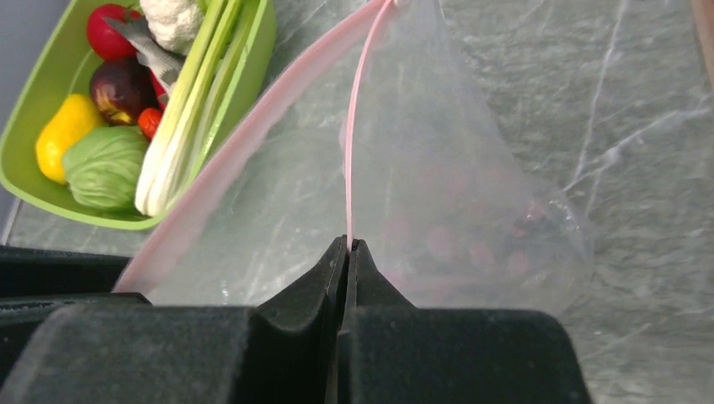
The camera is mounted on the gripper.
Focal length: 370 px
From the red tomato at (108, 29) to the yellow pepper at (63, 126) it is 13.3 cm.
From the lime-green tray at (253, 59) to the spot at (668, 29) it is 46.8 cm.
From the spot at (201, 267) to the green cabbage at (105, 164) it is 15.2 cm.
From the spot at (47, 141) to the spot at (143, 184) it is 16.5 cm.
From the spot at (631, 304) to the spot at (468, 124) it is 23.7 cm.
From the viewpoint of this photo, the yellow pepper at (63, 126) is 44.8 cm away.
